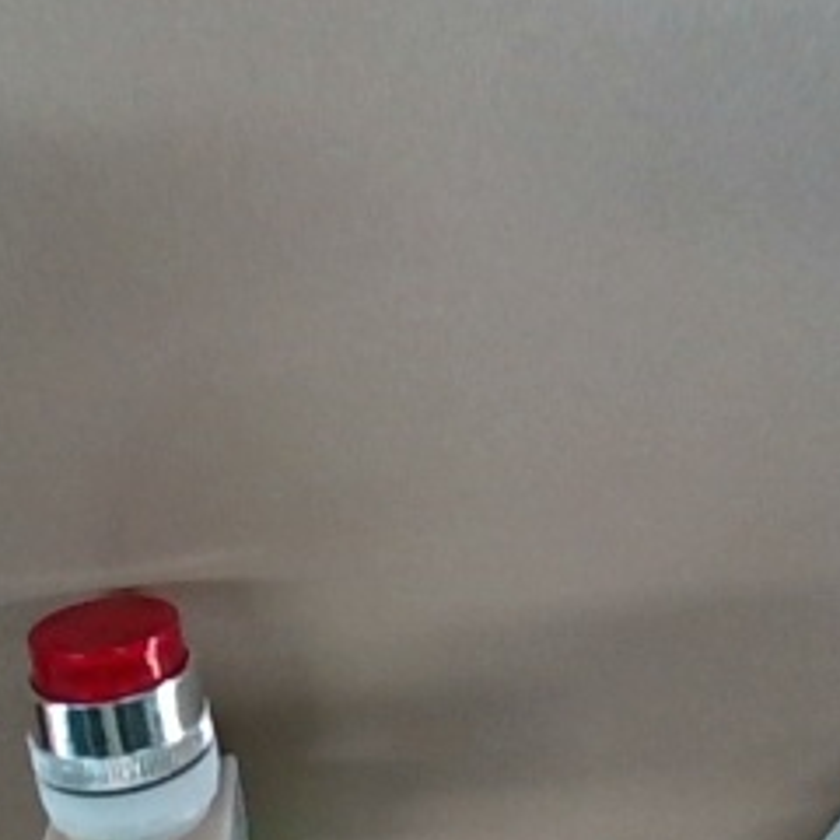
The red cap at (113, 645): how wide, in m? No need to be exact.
0.02 m

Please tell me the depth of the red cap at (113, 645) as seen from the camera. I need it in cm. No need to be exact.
20 cm

